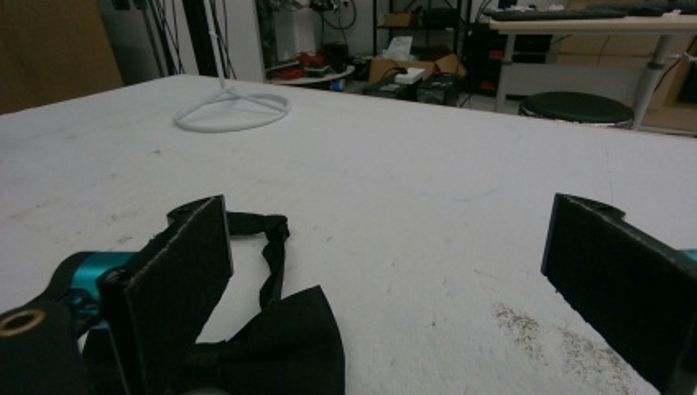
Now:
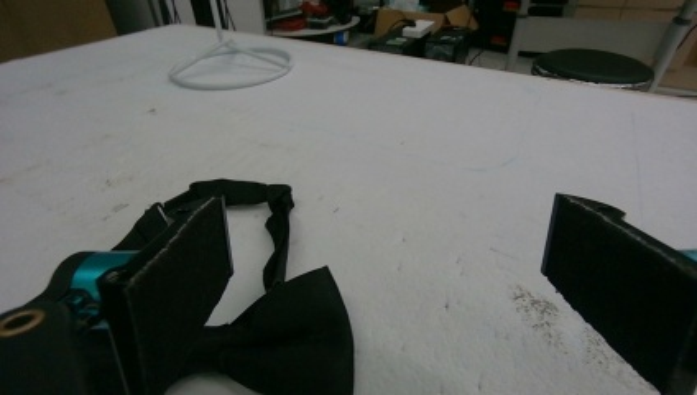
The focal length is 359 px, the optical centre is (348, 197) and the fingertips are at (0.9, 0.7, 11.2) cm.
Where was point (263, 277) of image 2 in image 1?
[259, 297]
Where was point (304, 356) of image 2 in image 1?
[298, 368]
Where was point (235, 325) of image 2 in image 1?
[233, 341]
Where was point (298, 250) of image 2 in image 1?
[293, 275]
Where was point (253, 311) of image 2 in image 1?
[250, 328]
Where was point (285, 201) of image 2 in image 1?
[281, 230]
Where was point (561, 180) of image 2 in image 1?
[541, 207]
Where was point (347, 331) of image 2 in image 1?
[339, 347]
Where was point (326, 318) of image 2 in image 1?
[318, 333]
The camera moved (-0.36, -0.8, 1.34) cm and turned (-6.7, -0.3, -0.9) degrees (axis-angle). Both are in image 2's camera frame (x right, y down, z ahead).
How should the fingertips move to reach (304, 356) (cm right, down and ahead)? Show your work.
Same point in image 1: (298, 368)
Lens distortion: small
With the camera's turn undone = (298, 368) rotated by (6.7, 0.3, 0.9) degrees = (300, 318)
Disparity in y = 318 − 356 = -38 px
Pixels from centre = 318 − 197 = 121 px
Depth = (focal length × move down − pixels from centre × move ahead) ÷ disparity = (359 × (-0.8) − 121 × 1.34) ÷ (-38) = (-287.2 − 162.14) ÷ (-38) = -449.34 ÷ (-38) = 11.8 cm
Right of the camera = (x − centre x) × depth ÷ focal length = (304 − 348) × 11.8 ÷ 359 = -1.4 cm
Down from the camera = (y − centre y) × depth ÷ focal length = (356 − 197) × 11.8 ÷ 359 = 5.2 cm
Offset = (right, down, depth) − fingertips = (-1.4, 5.2, 11.8) − (0.9, 0.7, 11.2) = (-2.3, 4.5, 0.6) cm
If I closed now, would that point be between the fingertips? no
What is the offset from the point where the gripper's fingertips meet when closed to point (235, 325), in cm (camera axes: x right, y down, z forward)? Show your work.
Same point in image 1: (233, 341)
Lens distortion: small
With the camera's turn undone = (233, 341) rotated by (6.7, 0.3, 0.9) degrees = (238, 292)
Disparity in y = 292 − 325 = -33 px
Pixels from centre = 292 − 197 = 95 px
Depth = (focal length × move down − pixels from centre × move ahead) ÷ disparity = (359 × (-0.8) − 95 × 1.34) ÷ (-33) = (-287.2 − 127.3) ÷ (-33) = -414.5 ÷ (-33) = 12.6 cm
Right of the camera = (x − centre x) × depth ÷ focal length = (235 − 348) × 12.6 ÷ 359 = -4.0 cm
Down from the camera = (y − centre y) × depth ÷ focal length = (325 − 197) × 12.6 ÷ 359 = 4.5 cm
Offset = (right, down, depth) − fingertips = (-4.0, 4.5, 12.6) − (0.9, 0.7, 11.2) = (-4.9, 3.8, 1.4) cm
If I closed now, would that point be between the fingertips? no
